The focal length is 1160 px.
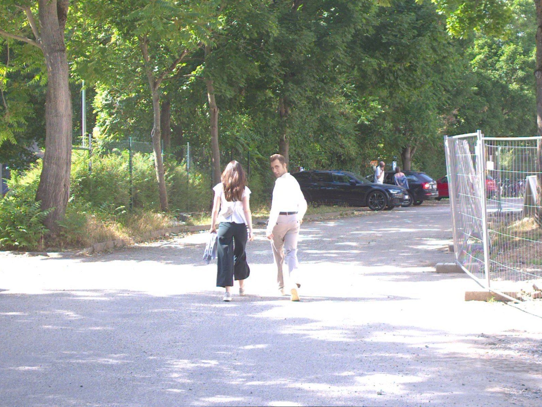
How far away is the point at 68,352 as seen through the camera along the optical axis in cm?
1002

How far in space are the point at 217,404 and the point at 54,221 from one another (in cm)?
1337

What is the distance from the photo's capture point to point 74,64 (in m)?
20.8

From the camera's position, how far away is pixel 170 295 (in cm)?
1450

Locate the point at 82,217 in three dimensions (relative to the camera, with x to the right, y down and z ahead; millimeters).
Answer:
(-3365, 256, 20798)

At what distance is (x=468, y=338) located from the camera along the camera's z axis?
10.9 meters

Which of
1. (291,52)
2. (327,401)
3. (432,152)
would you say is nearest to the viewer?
(327,401)

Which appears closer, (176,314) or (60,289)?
(176,314)

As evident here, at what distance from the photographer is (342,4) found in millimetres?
32599

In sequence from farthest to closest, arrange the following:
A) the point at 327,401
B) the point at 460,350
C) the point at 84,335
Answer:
the point at 84,335, the point at 460,350, the point at 327,401

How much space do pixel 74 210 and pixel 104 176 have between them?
3129mm

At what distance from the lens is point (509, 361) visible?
9710 millimetres

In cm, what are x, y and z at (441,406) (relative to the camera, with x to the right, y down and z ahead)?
(116, 137, 789)

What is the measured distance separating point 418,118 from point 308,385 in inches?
1967

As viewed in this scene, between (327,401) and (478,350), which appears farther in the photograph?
(478,350)

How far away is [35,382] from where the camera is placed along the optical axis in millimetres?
8557

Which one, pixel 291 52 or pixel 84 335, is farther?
pixel 291 52

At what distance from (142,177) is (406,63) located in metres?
10.5

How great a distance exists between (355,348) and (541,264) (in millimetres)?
8648

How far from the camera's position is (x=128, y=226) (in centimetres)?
2280

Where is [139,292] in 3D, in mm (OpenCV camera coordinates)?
(-1683, 1130, 14859)

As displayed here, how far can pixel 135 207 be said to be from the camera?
86.5 ft

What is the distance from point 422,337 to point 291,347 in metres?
1.35
